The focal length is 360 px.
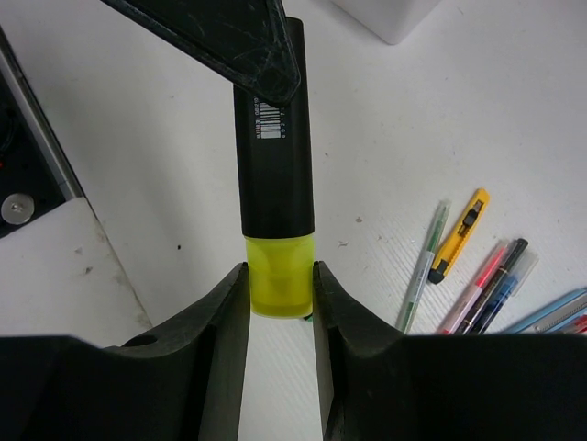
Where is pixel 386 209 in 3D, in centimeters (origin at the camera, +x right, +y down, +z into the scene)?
(8.5, -1.2, 33.7)

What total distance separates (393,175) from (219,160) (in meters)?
0.17

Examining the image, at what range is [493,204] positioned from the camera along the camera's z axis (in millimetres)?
338

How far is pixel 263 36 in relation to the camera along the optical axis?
10.7 centimetres

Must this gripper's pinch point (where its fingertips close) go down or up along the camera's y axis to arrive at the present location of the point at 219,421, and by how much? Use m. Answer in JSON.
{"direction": "down", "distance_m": 0.025}

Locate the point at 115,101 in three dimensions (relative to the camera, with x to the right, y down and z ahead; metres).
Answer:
(-0.179, -0.121, 0.358)

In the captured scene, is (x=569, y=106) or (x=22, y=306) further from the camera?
(x=569, y=106)

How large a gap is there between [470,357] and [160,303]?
32.4cm

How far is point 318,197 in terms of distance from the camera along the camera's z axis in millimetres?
339

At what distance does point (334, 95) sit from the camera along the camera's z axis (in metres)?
0.36

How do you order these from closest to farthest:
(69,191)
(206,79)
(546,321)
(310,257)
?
(310,257)
(546,321)
(69,191)
(206,79)

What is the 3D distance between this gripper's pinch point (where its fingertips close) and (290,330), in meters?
0.18

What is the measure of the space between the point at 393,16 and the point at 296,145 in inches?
11.19

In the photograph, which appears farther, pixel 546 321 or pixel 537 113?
pixel 537 113

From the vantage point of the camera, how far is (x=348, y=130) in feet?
1.16

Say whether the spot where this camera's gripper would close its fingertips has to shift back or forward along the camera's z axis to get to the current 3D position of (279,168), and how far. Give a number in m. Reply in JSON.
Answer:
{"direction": "back", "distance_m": 0.024}

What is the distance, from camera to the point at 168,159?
34.6 cm

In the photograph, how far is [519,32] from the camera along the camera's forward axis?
1.226 feet

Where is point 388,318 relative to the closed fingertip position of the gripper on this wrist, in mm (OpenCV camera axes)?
(87, 64, 169)

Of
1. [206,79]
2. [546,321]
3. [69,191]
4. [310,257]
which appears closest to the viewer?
[310,257]

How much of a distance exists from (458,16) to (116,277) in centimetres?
42.9

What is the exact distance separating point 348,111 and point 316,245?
0.14 meters

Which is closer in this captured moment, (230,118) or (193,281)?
(193,281)

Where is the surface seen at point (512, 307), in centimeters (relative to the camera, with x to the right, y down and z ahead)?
(19.3, 7.5, 32.0)

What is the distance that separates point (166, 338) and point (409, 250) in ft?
0.94

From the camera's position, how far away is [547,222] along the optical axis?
0.34 metres

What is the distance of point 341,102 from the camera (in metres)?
0.36
